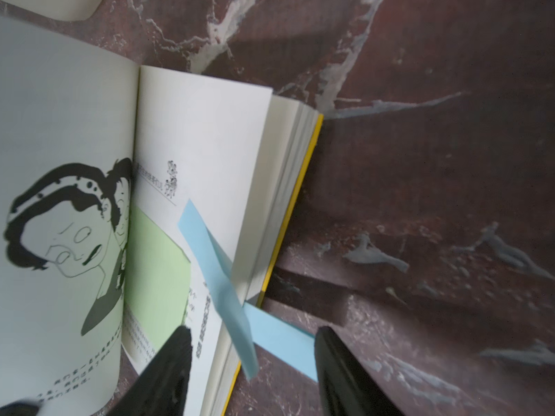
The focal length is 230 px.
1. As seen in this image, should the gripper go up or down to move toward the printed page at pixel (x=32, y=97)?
Up
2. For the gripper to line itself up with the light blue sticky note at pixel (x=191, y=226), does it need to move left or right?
Left
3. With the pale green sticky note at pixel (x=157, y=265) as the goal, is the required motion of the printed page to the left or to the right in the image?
Right
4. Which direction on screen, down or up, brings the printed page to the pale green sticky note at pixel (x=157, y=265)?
Down
